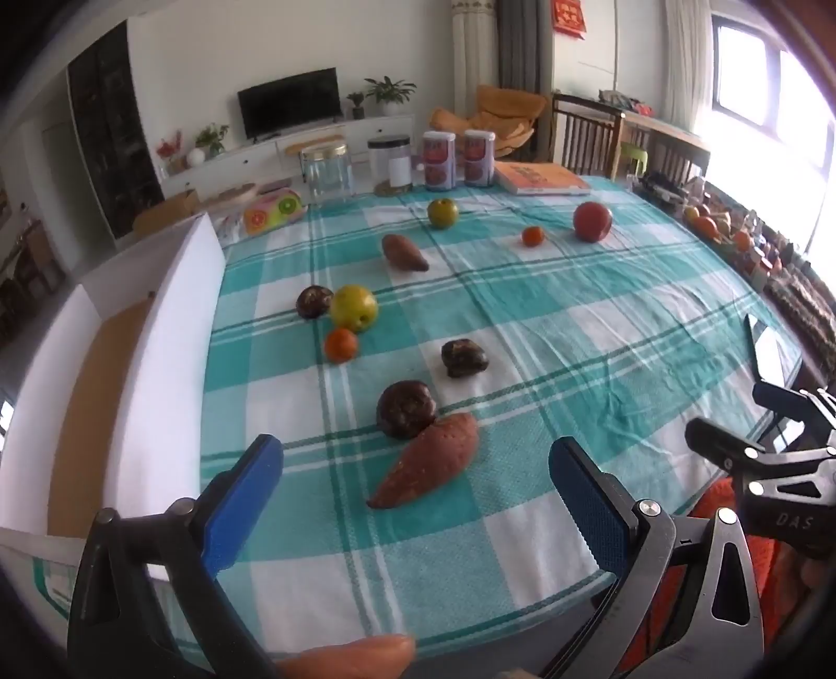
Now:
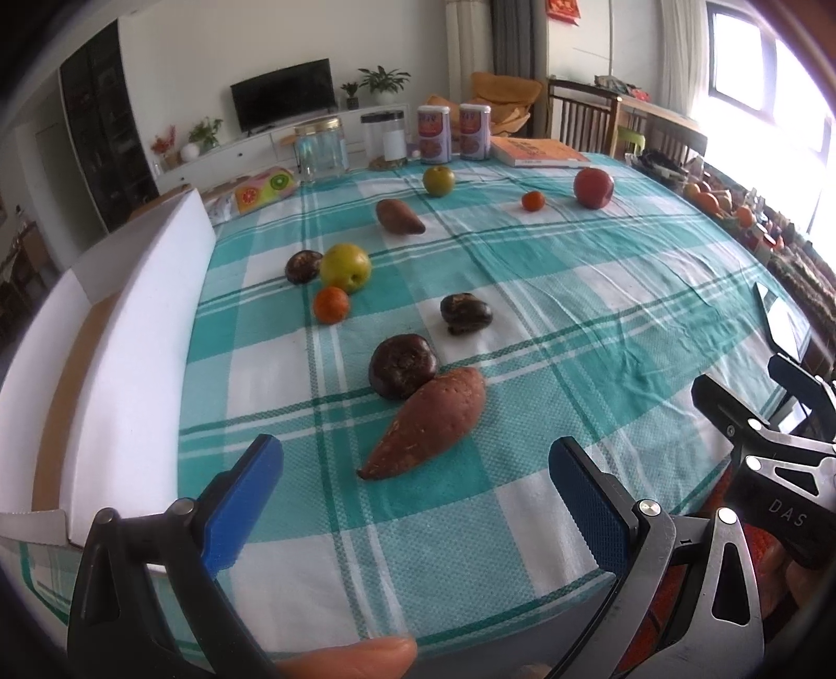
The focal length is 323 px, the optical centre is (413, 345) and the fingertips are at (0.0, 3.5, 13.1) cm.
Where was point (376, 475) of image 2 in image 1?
[383, 505]
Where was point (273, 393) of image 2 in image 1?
[288, 427]
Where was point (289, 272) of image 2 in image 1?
[300, 308]
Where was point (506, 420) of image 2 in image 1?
[496, 458]
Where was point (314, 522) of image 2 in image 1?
[328, 543]
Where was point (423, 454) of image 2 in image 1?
[423, 489]
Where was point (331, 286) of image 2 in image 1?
[340, 328]
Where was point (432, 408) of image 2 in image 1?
[432, 451]
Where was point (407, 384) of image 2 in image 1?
[410, 426]
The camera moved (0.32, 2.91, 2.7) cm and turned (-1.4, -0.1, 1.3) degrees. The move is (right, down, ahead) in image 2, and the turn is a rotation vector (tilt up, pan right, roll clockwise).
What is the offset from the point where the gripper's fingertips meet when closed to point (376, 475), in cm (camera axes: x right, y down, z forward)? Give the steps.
Match in image 1: (383, 505)
Lens distortion: too large to triangulate
Depth: about 17.3 cm
Right of the camera: about -2.1 cm
Down from the camera: about 7.4 cm
Offset = (right, down, depth) - fingertips = (-2.1, 7.4, 17.3) - (0.0, 3.5, 13.1) = (-2.1, 3.9, 4.2) cm
Would closing now pinch that exact spot? no
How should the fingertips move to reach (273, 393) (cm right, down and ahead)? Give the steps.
Match in image 1: (288, 427)
Lens distortion: too large to triangulate
Depth: about 23.3 cm
Right of the camera: about -10.9 cm
Down from the camera: about 3.7 cm
Offset = (right, down, depth) - fingertips = (-10.9, 3.7, 23.3) - (0.0, 3.5, 13.1) = (-10.9, 0.2, 10.2) cm
Would closing now pinch that exact spot? no
